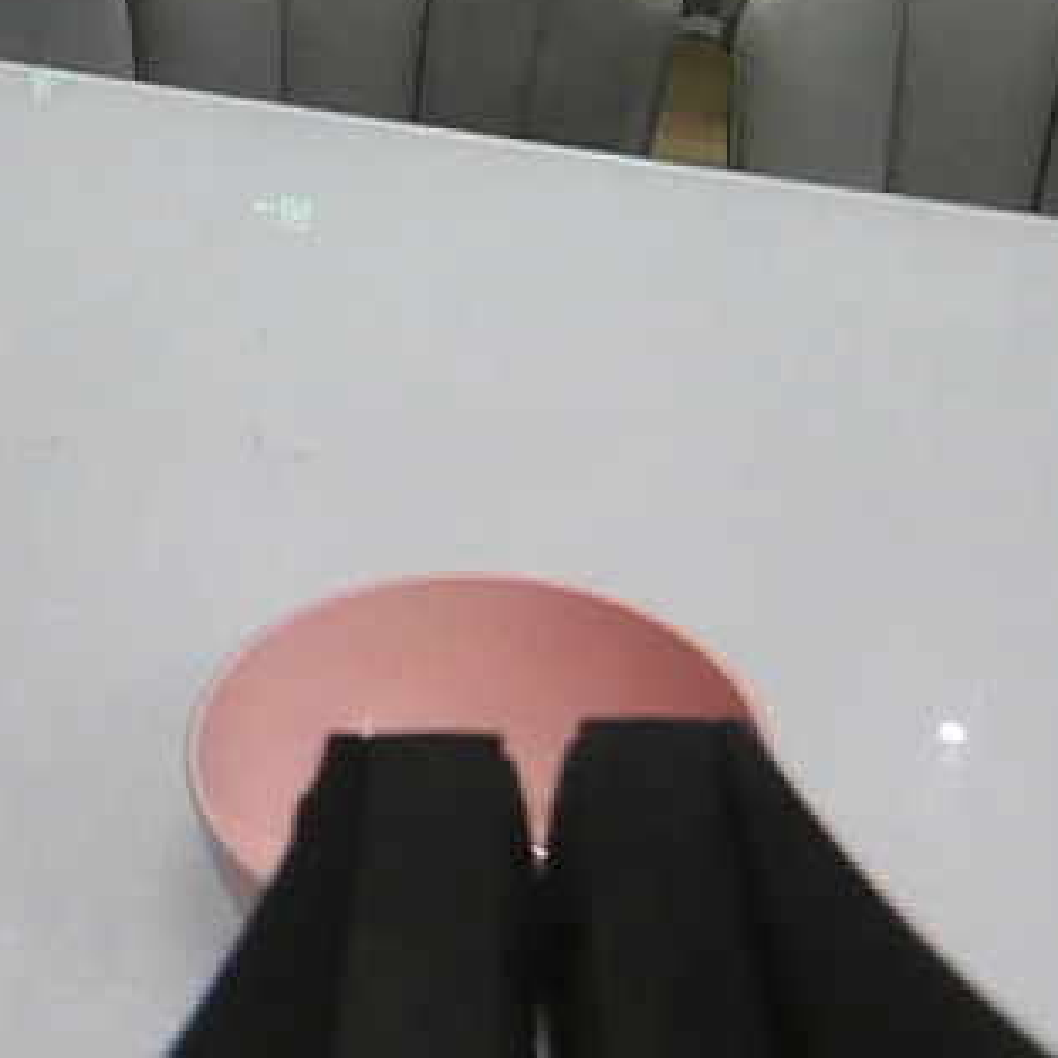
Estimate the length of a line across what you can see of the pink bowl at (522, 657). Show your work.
True size ≈ 13.2 cm
Opposite edges: (190, 769), (717, 660)
Size in the image = √((717 - 190)² + (769 - 660)²) = 538 px
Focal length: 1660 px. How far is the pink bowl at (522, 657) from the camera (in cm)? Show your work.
Distance from the camera = focal length × true size / size in the image = 1660 × 13.2 / 538 = 40.7 cm
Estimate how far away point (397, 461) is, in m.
0.623
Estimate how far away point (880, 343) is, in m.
0.743
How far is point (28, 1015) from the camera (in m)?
0.382
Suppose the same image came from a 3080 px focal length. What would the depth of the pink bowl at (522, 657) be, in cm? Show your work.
Distance from the camera = focal length × true size / size in the image = 3080 × 13.2 / 538 = 75.6 cm
